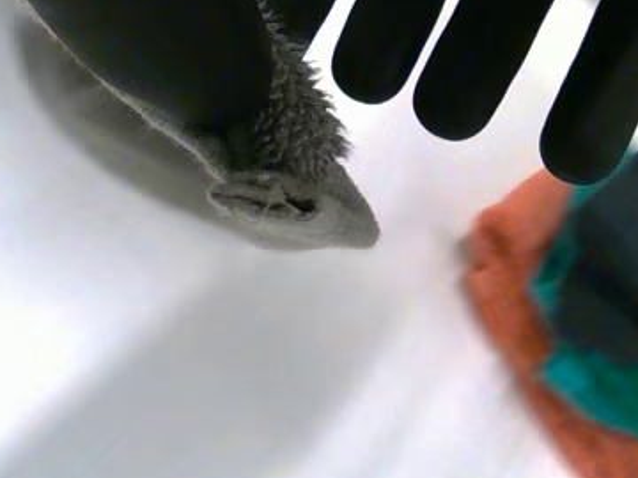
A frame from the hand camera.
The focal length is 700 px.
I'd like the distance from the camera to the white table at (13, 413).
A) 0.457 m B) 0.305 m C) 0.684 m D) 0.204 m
B
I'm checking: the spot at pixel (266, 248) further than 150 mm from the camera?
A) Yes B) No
A
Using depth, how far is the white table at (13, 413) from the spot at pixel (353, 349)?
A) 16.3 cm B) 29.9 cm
A
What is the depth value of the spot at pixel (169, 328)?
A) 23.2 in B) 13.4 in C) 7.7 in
B
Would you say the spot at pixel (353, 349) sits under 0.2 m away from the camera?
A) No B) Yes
A
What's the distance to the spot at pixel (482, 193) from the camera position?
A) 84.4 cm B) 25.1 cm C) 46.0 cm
C
